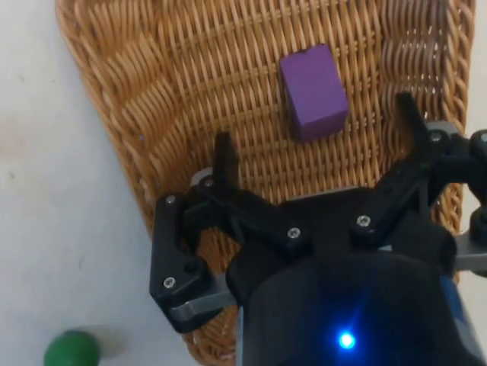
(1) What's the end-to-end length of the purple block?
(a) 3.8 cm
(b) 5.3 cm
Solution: (b)
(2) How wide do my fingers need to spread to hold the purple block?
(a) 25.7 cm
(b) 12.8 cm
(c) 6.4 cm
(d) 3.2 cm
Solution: (d)
